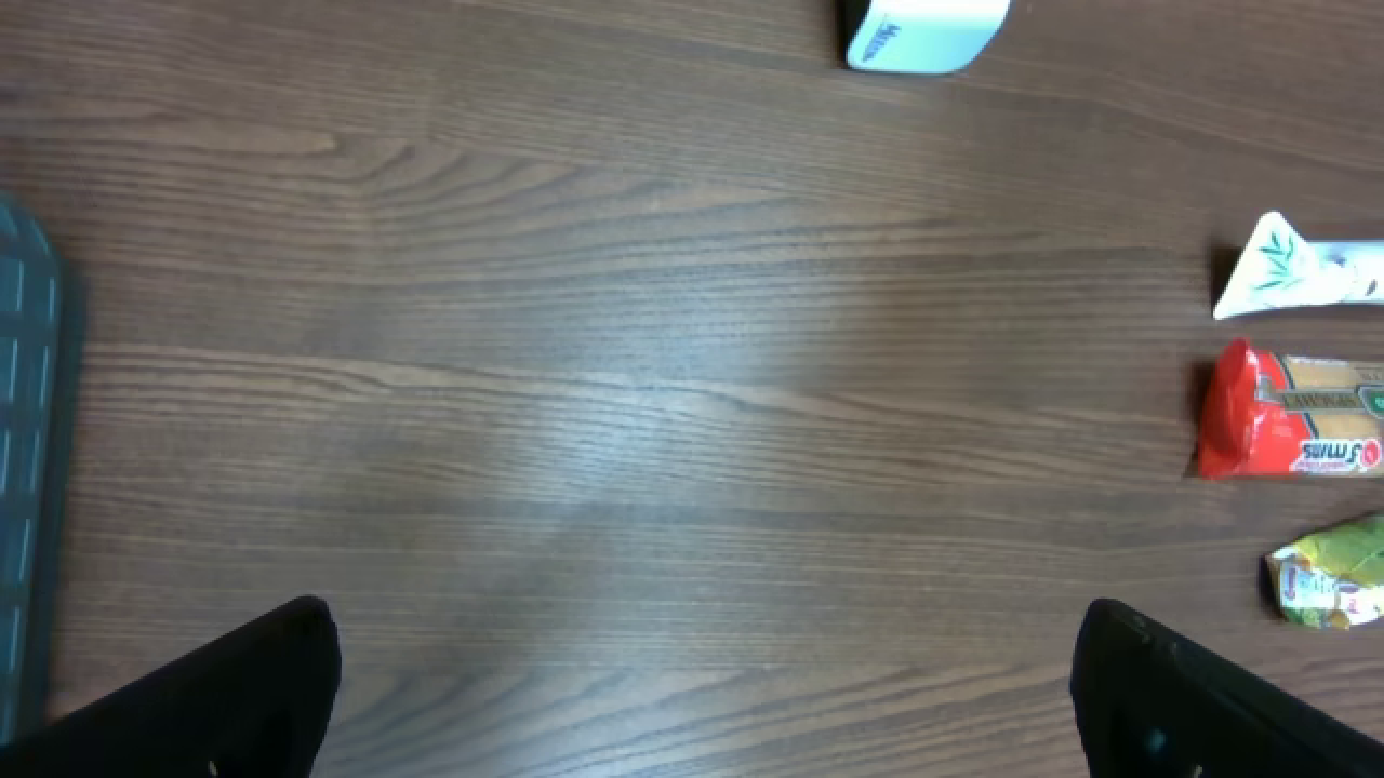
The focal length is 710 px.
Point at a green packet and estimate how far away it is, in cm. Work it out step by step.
Position in the image: (1328, 565)
Edges: (1322, 532), (1348, 628)
Span in pixels = sqrt((1348 - 1322)^2 + (628 - 532)^2) = 99 px
Real span: about 6.6 cm
Depth = focal length * real span / span in pixels = 710 * 6.6 / 99 = 47.3 cm
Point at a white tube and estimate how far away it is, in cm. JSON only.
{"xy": [1294, 273], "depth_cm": 46.5}
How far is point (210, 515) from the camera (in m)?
0.35
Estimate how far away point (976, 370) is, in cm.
45.0
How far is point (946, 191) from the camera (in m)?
0.46
